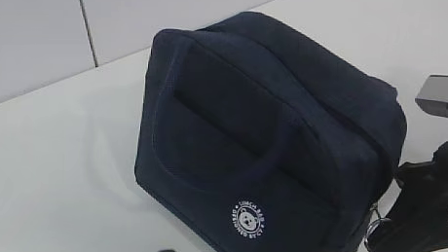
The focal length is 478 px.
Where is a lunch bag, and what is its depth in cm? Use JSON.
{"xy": [255, 155], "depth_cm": 38.6}
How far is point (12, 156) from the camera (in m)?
0.568
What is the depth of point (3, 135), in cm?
58.9
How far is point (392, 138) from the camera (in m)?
0.382
